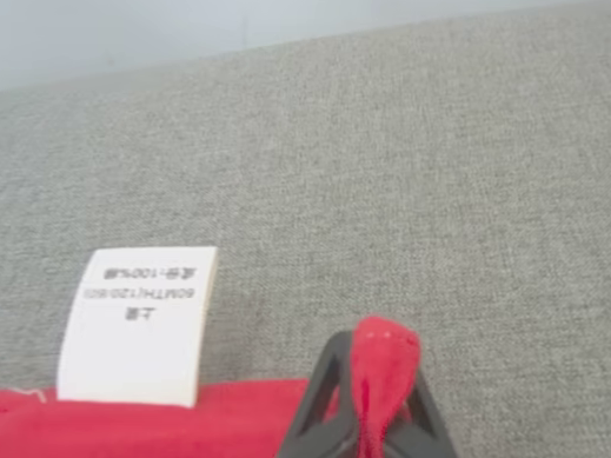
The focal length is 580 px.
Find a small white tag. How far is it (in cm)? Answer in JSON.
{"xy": [128, 360], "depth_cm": 10.1}
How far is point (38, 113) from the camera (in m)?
0.18
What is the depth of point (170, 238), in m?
0.14
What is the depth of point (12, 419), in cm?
11.1
